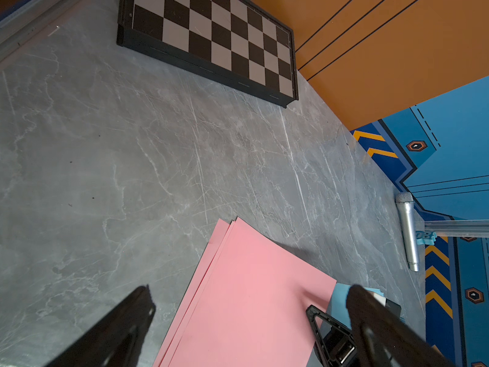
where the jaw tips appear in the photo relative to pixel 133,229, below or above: below
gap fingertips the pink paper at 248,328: 276 mm
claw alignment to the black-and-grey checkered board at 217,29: left 53 mm; up 141 mm
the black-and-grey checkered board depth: 332 mm
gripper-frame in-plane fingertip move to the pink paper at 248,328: left 4 mm; down 246 mm
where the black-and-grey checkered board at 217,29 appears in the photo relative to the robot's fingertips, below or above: above
